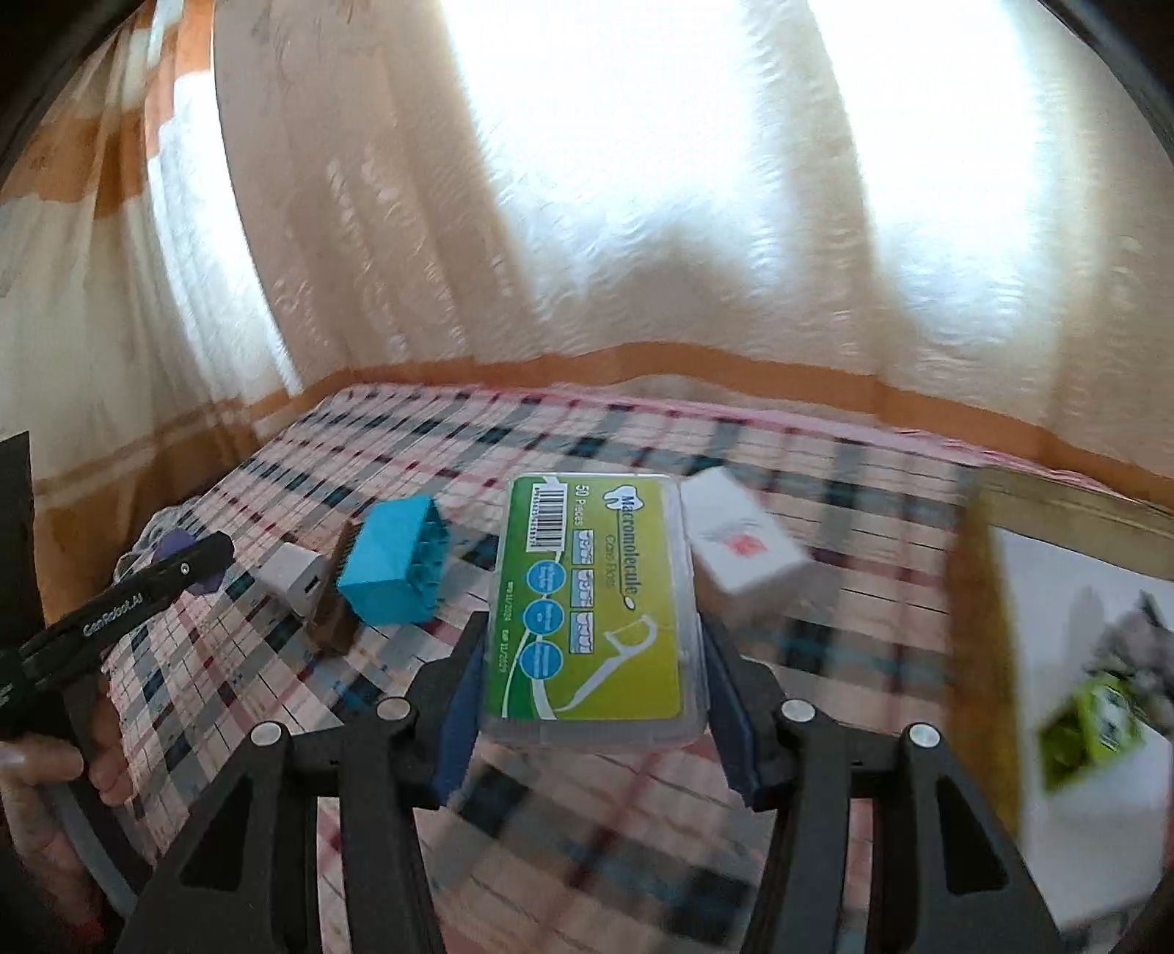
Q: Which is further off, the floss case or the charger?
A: The charger
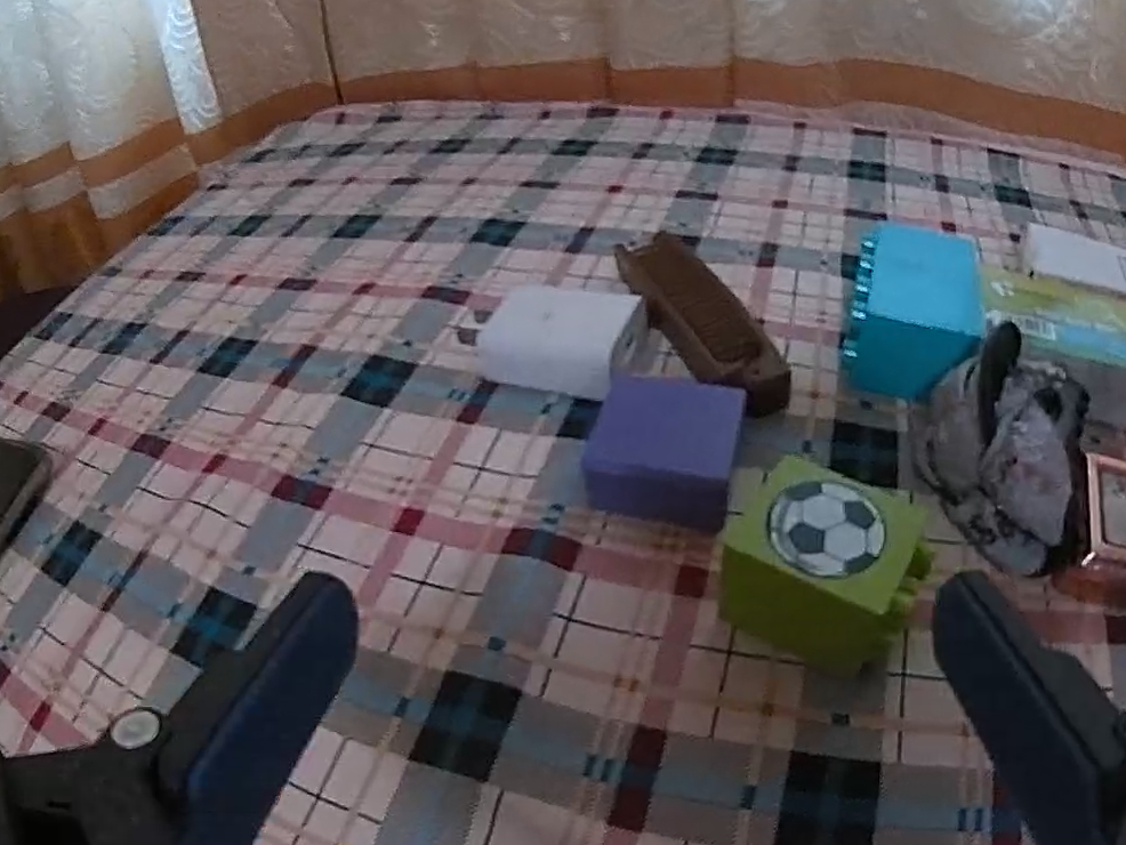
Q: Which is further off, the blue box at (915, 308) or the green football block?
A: The blue box
